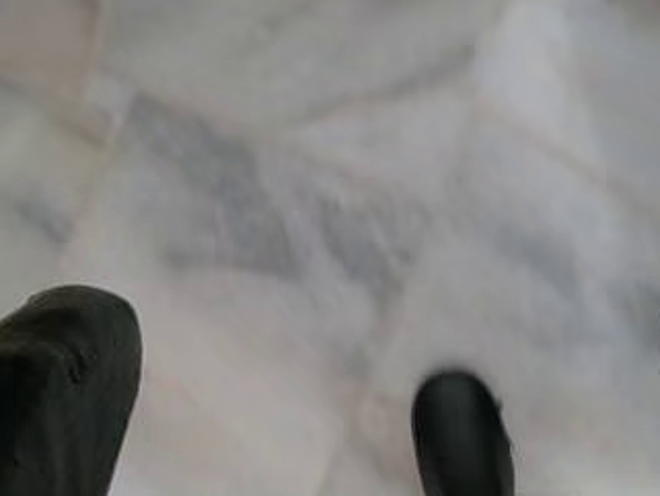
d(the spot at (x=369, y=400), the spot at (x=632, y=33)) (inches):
13
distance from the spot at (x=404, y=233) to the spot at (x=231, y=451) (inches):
9
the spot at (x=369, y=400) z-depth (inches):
25
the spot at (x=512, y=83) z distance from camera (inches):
25
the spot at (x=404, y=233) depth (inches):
25
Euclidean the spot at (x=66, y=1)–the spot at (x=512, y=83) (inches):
14
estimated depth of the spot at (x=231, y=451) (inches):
26
